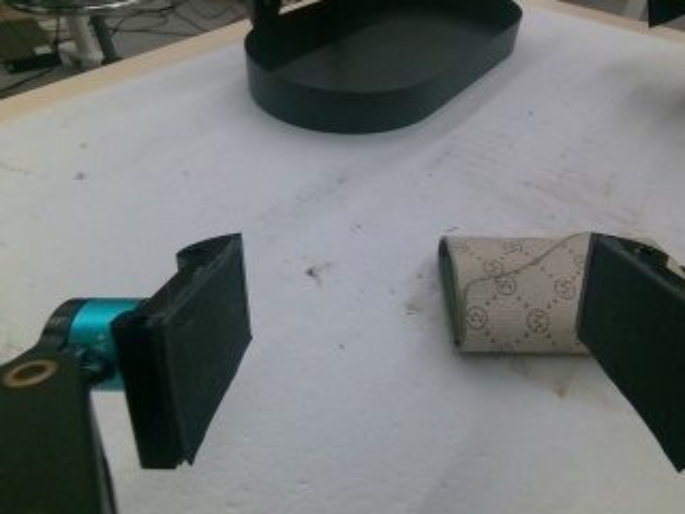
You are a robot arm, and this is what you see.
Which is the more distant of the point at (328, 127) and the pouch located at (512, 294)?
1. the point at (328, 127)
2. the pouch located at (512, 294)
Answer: 1. the point at (328, 127)
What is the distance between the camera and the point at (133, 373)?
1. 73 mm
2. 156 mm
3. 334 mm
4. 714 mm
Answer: 1. 73 mm
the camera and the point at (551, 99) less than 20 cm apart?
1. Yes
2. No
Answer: 2. No
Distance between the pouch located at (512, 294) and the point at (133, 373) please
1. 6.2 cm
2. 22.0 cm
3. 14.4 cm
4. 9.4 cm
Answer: 3. 14.4 cm
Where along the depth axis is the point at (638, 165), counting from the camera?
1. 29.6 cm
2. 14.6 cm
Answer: 1. 29.6 cm
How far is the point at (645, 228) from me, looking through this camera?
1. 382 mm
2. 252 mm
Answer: 2. 252 mm
